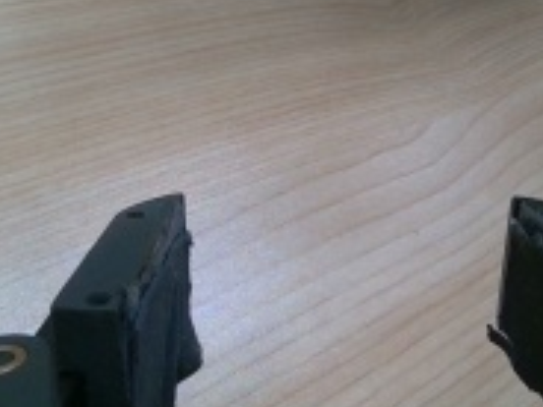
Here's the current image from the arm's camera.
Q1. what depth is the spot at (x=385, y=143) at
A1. It's roughly 20.3 cm from the lens.

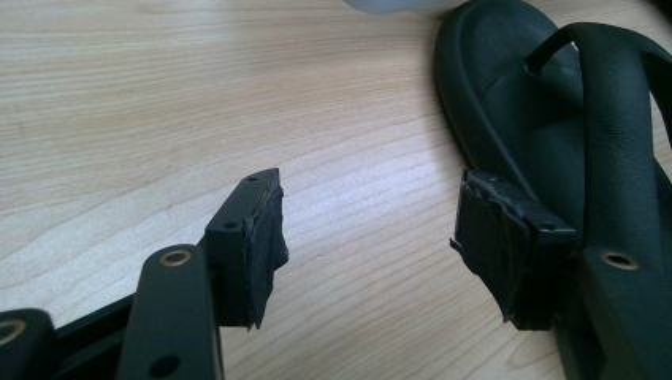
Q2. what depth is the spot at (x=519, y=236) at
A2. It's roughly 7.7 cm from the lens.

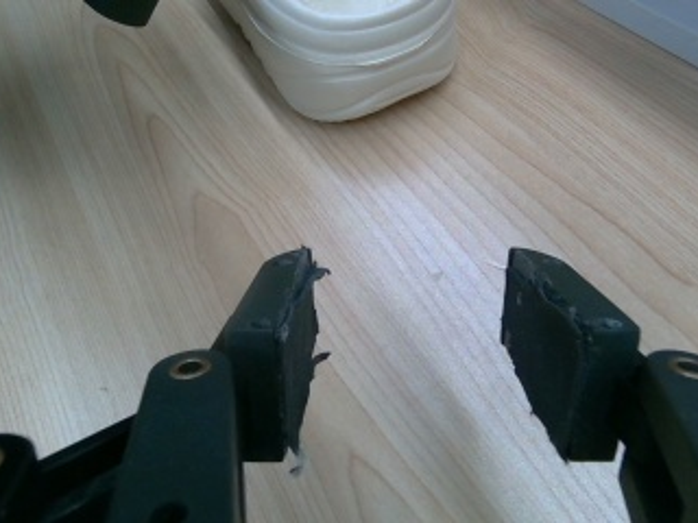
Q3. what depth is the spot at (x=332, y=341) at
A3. It's roughly 17.0 cm from the lens.

